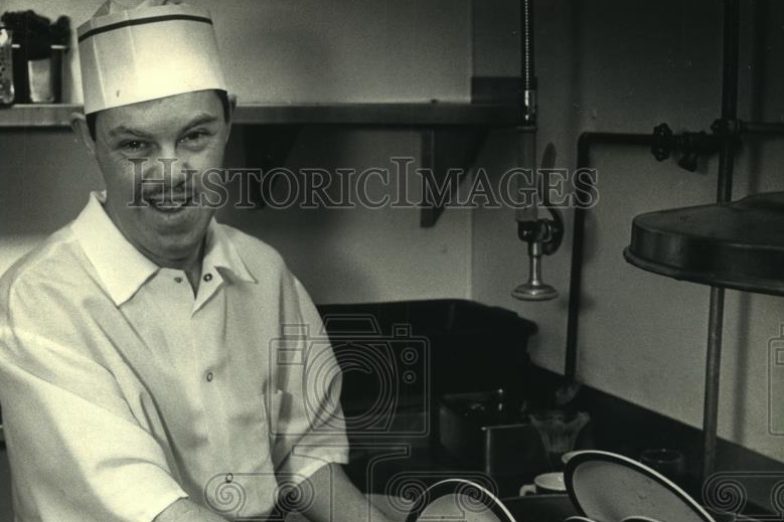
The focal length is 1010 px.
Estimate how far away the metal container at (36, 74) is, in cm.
177.1
